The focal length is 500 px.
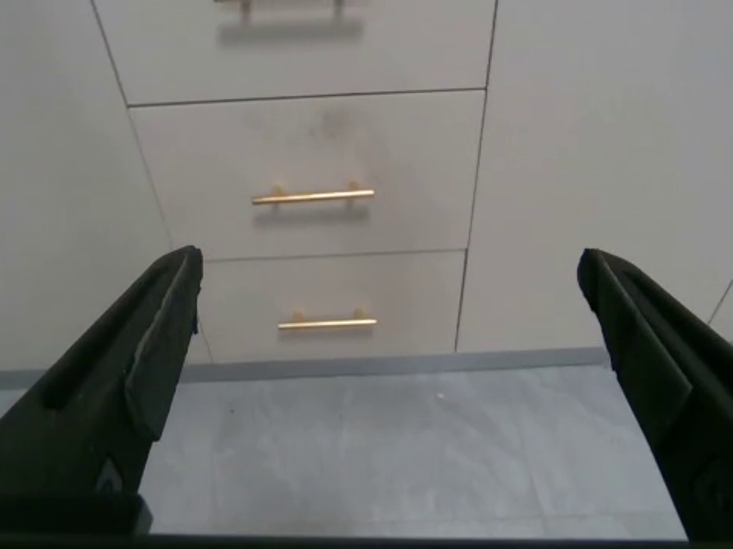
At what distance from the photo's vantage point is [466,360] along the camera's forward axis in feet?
3.077

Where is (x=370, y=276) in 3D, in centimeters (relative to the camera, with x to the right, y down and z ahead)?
(0.5, 0.4, 73.5)

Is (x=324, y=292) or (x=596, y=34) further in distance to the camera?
(x=324, y=292)

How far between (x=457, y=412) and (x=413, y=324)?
197 millimetres

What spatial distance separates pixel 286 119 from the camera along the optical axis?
57.3cm

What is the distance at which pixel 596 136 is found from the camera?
60.8cm

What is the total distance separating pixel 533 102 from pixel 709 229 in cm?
35.0

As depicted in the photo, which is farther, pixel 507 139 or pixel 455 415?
pixel 455 415

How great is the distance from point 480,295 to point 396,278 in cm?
13.8

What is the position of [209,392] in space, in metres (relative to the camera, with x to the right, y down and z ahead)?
(-0.291, 0.221, 0.927)

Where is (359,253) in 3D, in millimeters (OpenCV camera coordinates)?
(-10, -29, 706)

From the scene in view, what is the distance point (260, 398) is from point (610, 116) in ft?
2.320

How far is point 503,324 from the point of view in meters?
0.821

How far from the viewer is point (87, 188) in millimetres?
623

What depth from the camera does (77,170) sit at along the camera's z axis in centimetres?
60.7

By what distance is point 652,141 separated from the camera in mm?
615

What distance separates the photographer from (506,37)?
20.70 inches

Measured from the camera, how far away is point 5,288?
0.727 metres

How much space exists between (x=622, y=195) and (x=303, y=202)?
0.420 metres

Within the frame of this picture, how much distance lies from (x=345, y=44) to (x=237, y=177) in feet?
0.678
